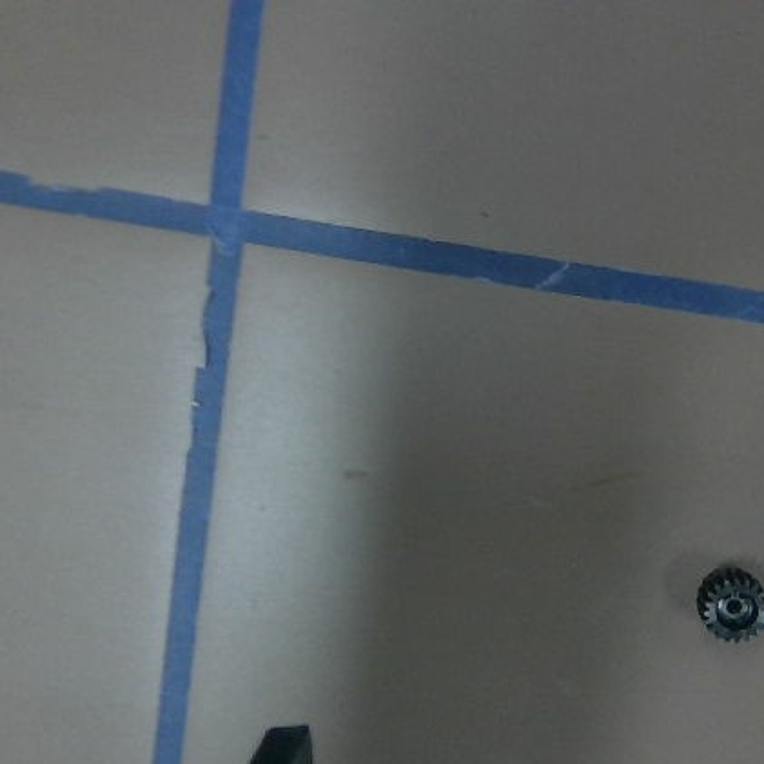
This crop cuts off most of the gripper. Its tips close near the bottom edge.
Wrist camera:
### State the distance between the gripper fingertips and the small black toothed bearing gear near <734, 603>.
129 millimetres, roughly.

